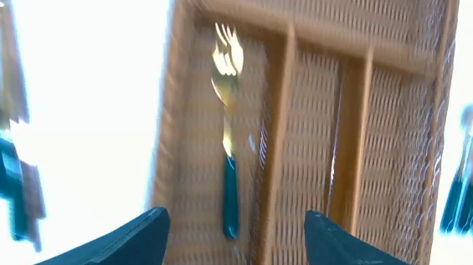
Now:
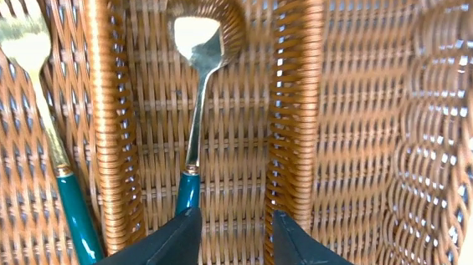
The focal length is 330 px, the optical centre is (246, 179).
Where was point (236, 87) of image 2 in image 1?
[315, 122]
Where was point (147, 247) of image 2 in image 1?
on the gripper
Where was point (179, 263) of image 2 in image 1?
on the gripper
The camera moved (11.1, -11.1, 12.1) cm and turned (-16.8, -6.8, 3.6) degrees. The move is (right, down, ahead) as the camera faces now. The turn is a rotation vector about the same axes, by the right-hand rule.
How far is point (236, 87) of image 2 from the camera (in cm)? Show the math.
Same point in image 1: (315, 122)
Lens distortion: small
Without the rotation = (315, 122) rotated by (16.8, 6.8, -3.6) degrees = (360, 3)
Shift in x = 360 - 236 = 124 px
Pixels from centre = 360 - 246 = 114 px
Depth = (focal length * move right - pixels from centre * move ahead) / shift = (330 * 11.1 - 114 * 12.1) / 124 = (3663 - 1379.4) / 124 = 2283.6 / 124 = 18.4 cm
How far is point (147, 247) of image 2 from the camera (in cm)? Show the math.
Same point in image 1: it moves with the camera, so can't triangulate
Depth by eye: about 9.6 cm
